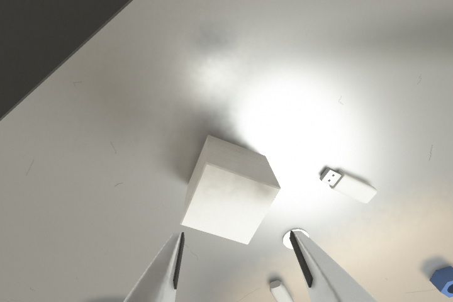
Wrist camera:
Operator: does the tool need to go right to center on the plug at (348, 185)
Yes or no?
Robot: yes
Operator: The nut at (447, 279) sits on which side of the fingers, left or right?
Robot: right
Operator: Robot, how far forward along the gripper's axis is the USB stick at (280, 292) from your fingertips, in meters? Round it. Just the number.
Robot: 0.06
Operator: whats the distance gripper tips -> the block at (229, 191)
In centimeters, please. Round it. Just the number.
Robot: 3
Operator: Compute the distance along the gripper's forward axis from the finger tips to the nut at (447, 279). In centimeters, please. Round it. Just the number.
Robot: 6
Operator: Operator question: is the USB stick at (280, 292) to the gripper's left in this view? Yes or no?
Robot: no
